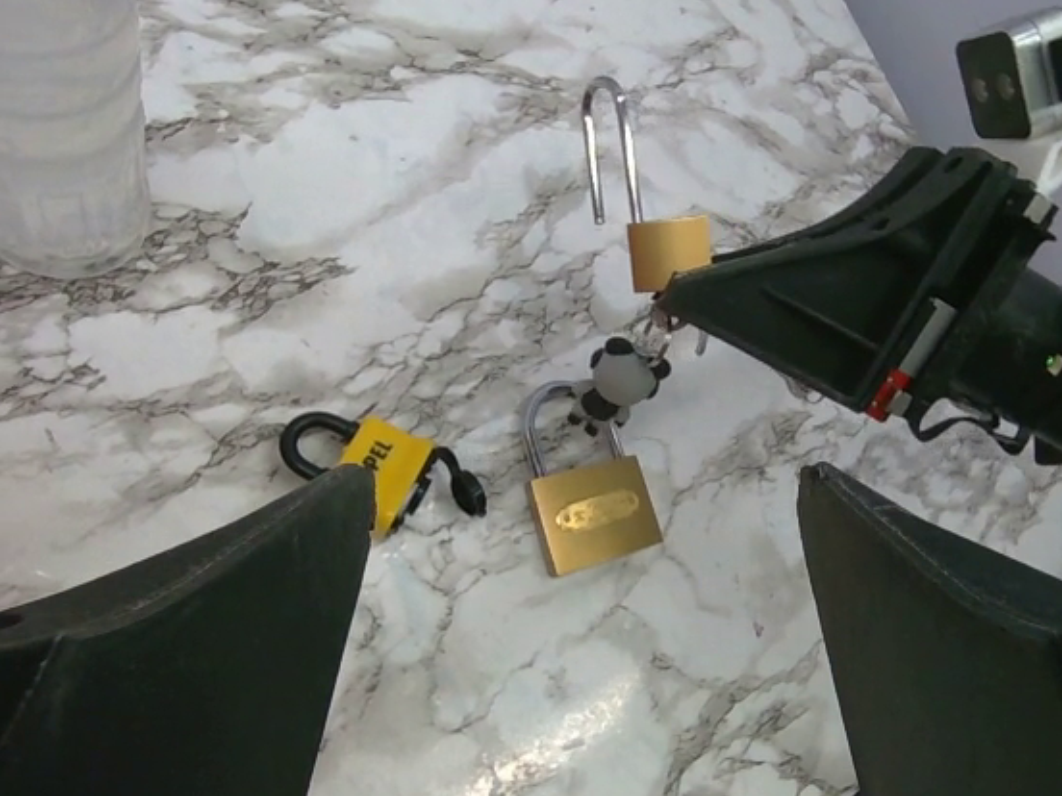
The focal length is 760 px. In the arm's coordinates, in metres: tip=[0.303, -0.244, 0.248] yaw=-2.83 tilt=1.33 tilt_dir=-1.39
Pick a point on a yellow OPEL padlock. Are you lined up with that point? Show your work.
Yellow OPEL padlock: at (403, 458)
Going straight down, the gripper lands at: (355, 616)
Gap right in the picture ≈ 0.006 m
Gap up in the picture ≈ 0.066 m
Picture right, in the arm's axes = (cos(yaw), sin(yaw)) = (cos(-2.83), sin(-2.83)) = (-0.952, -0.307)
Picture up, in the arm's axes = (-sin(yaw), cos(yaw)) = (0.307, -0.952)
Move = gap right × picture right + gap up × picture up = 0.006 × (-0.952, -0.307) + 0.066 × (0.307, -0.952) = (0.015, -0.065) m
New position = tip + move = (0.303, -0.244) + (0.015, -0.065) = (0.318, -0.309) m
Distance to move = √(0.015² + (-0.065)²) = 0.067 m
Lined up (within 0.02 m)? 0.067 ≥ 0.02, so no
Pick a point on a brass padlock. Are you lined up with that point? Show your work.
Brass padlock: at (595, 516)
Going straight down, the gripper lands at: (355, 616)
Gap right in the picture ≈ 0.110 m
Gap up in the picture ≈ 0.056 m
Picture right, in the arm's axes = (cos(yaw), sin(yaw)) = (cos(-2.83), sin(-2.83)) = (-0.952, -0.307)
Picture up, in the arm's axes = (-sin(yaw), cos(yaw)) = (0.307, -0.952)
Move = gap right × picture right + gap up × picture up = 0.110 × (-0.952, -0.307) + 0.056 × (0.307, -0.952) = (-0.088, -0.087) m
New position = tip + move = (0.303, -0.244) + (-0.088, -0.087) = (0.215, -0.331) m
Distance to move = √((-0.088)² + (-0.087)²) = 0.124 m
Lined up (within 0.02 m)? 0.124 ≥ 0.02, so no
